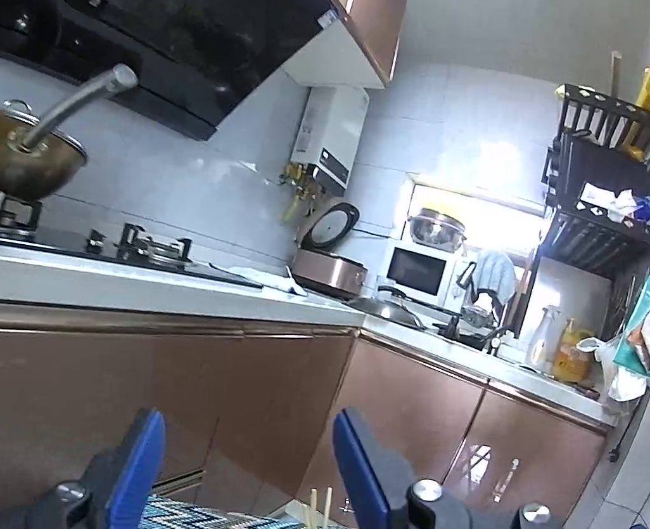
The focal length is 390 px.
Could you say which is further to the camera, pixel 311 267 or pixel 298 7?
pixel 311 267

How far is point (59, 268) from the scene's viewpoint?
35.8 cm

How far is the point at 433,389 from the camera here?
3.669 feet

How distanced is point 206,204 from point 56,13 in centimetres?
84.2

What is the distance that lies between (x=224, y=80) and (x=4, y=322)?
920 millimetres

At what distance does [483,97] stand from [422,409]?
153.9 cm

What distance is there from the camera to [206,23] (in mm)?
800

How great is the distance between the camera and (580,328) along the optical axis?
138.0 cm

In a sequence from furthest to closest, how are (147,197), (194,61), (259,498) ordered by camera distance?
(147,197) > (259,498) > (194,61)

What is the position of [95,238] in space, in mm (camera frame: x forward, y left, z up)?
(553, 367, 51)

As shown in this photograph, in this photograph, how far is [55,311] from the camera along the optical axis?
1.200ft

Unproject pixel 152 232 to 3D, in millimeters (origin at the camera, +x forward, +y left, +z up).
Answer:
(1134, 535, 110)

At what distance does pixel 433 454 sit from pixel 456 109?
5.215 feet

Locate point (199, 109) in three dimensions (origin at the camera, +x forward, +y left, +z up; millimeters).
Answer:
(1059, 352, 474)

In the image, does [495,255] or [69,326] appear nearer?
[69,326]

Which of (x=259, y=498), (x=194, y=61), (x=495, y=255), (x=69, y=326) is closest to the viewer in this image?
(x=69, y=326)

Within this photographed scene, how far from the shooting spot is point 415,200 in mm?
1911

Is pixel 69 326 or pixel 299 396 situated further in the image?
pixel 299 396

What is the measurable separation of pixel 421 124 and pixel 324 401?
1442 millimetres

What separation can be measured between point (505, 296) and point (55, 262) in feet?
4.86

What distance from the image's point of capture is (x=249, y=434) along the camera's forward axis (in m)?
0.83

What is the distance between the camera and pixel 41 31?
578mm

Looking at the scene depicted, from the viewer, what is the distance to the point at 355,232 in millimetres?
1931
